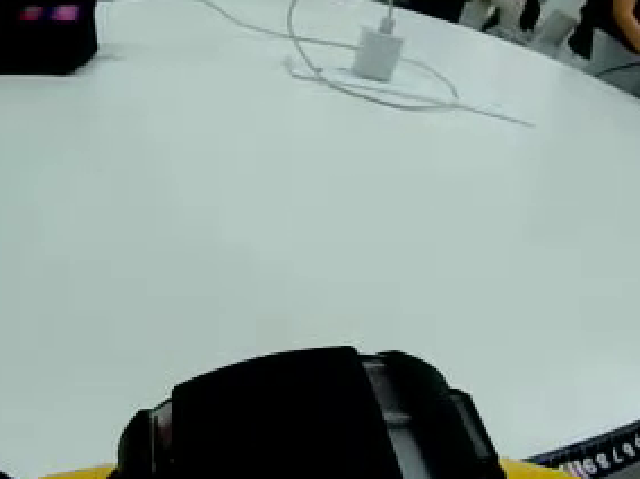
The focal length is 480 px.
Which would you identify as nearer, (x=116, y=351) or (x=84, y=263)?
(x=116, y=351)

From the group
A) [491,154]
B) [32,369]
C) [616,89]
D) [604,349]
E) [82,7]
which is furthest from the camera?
[616,89]

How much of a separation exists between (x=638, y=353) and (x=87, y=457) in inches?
11.93

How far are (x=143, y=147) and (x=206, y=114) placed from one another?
0.241 ft

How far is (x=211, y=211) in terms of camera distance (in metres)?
0.258

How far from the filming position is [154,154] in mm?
290

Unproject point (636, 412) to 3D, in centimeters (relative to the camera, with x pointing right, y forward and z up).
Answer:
(17.4, 20.8, -9.4)

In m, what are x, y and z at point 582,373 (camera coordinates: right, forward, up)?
(0.142, 0.225, -0.072)

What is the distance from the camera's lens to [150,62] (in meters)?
0.415

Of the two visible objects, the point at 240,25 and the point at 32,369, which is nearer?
the point at 32,369

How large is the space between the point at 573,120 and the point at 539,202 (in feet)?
1.229

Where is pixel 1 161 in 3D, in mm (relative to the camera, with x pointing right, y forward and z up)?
(-198, 248, 50)

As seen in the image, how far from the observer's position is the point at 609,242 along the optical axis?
0.354m

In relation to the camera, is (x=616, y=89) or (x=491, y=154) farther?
(x=616, y=89)

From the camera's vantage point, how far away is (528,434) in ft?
0.612

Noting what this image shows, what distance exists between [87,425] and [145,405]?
0.078 ft

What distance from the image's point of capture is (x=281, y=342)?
199mm

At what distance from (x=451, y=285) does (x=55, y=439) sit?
0.208 meters

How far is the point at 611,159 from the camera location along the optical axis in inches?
22.09

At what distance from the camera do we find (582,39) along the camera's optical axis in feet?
4.452

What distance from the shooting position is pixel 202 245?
23.6 centimetres

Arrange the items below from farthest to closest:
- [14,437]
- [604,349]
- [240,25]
[240,25]
[604,349]
[14,437]

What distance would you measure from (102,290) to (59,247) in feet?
0.124
